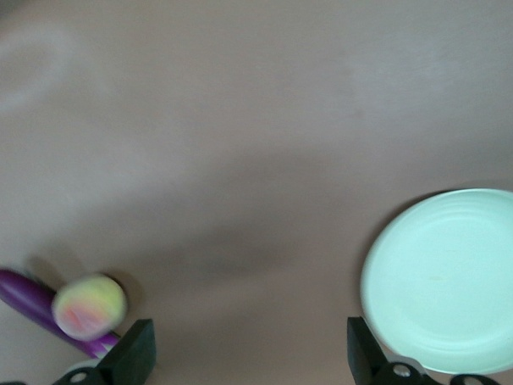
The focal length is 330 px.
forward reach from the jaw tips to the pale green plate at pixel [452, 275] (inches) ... 8.4
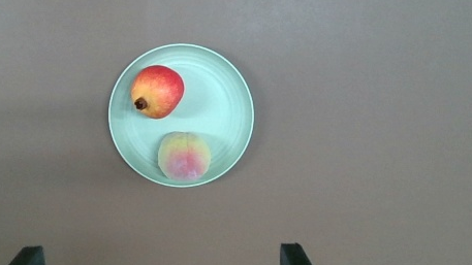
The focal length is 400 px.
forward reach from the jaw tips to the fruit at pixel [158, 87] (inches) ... 15.6
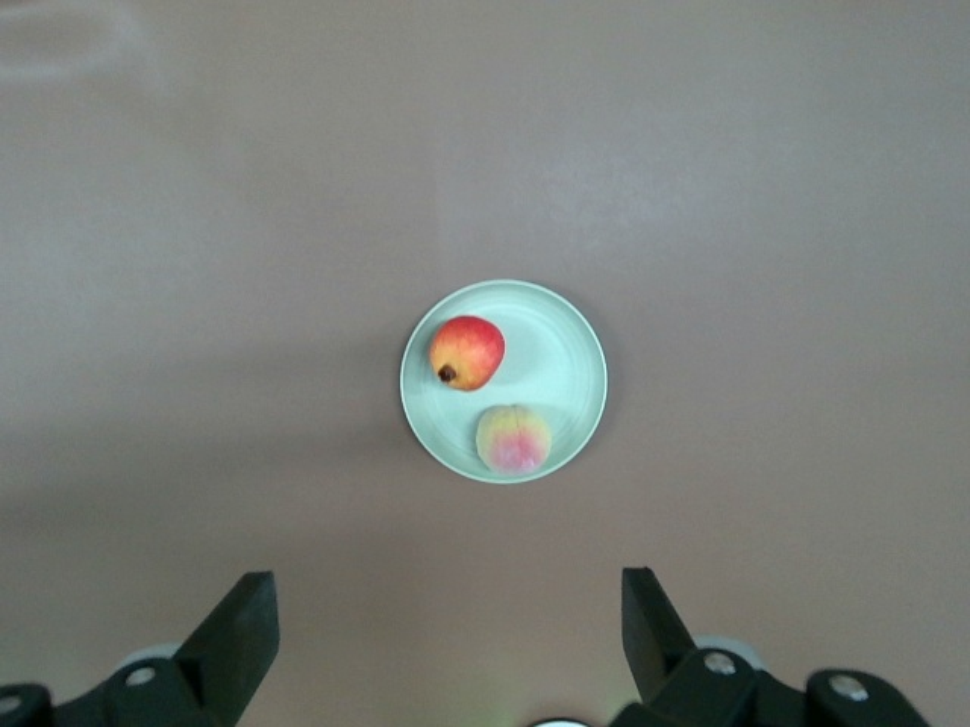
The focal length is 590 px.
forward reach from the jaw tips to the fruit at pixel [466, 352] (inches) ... 16.3
